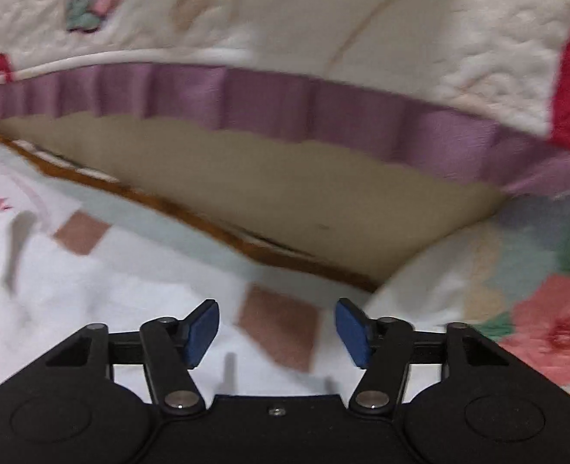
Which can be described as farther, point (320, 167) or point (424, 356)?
point (320, 167)

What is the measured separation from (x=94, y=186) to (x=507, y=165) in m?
0.357

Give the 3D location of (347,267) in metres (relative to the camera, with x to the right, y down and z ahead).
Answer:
(0.061, 0.035, 0.314)

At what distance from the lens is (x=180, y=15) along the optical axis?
17.9 centimetres

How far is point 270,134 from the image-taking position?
0.213 metres

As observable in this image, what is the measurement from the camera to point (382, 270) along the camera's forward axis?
30.6 centimetres

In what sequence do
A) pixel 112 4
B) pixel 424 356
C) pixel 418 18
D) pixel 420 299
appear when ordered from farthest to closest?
pixel 420 299, pixel 112 4, pixel 418 18, pixel 424 356

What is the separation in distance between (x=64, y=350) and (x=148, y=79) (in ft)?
0.676

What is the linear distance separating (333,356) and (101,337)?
0.668 ft

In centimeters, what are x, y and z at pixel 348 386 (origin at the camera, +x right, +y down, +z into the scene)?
(4.9, 11.8, 22.5)

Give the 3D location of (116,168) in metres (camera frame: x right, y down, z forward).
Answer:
(-0.167, -0.064, 0.286)

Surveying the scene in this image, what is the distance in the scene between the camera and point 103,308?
204mm

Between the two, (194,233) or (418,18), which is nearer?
(418,18)

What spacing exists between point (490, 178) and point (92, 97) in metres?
0.312

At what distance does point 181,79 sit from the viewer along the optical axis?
203mm

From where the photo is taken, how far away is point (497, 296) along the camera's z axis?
24.4 centimetres

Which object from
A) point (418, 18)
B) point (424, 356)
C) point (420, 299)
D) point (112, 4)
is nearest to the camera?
point (424, 356)

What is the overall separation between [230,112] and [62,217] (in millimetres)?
183

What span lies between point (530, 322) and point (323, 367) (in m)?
0.214

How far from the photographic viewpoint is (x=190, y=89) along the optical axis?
20.6 cm

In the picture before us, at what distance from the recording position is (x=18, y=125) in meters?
0.269

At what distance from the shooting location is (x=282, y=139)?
213 millimetres
